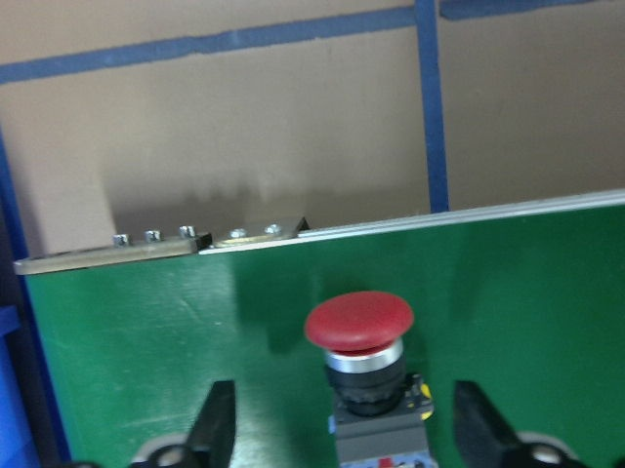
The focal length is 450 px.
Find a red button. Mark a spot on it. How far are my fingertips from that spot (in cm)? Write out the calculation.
Where the fingertips would meet: pixel (350, 398), depth ~ 16.0 cm
Red button: pixel (363, 321), depth ~ 16.8 cm
Ahead = object depth - fingertip depth = 16.8 - 16.0 = 0.8 cm
Right of the fingertips ~ 0.6 cm
Down from the fingertips ~ -2.6 cm
Total distance = sqrt(ahead**2 + right**2 + down**2) = sqrt(0.8**2 + 0.6**2 + (-2.6)**2) = 2.8 cm
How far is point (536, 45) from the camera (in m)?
0.229
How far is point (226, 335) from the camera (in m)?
0.193
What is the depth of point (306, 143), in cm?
24.4
